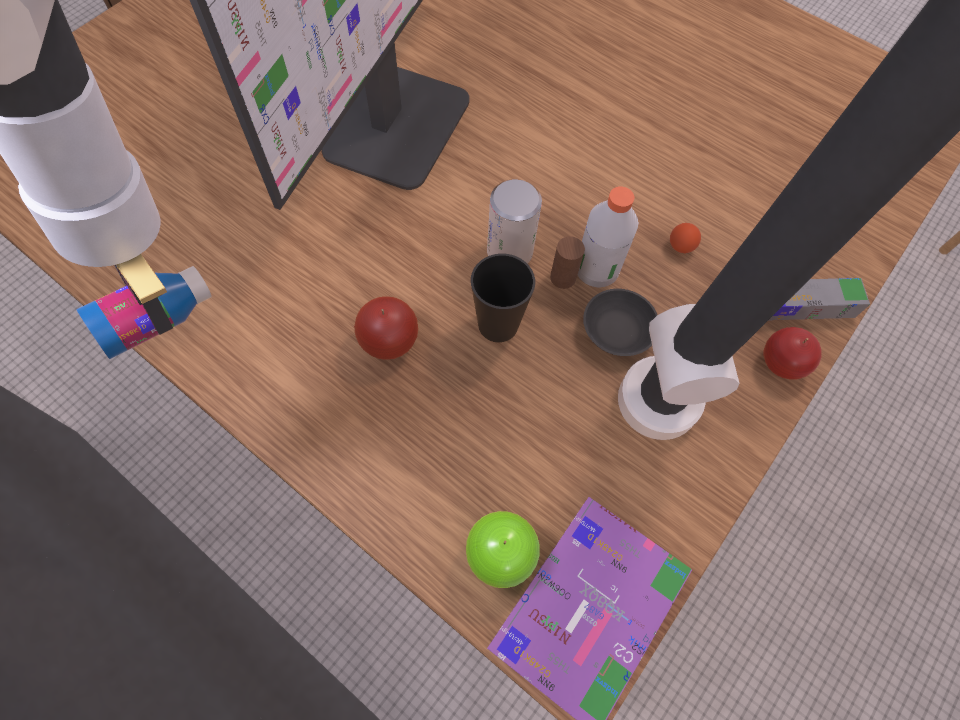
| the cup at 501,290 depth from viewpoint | 0.873 m. |
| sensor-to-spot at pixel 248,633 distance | 1.183 m. |
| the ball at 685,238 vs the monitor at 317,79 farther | The ball. |
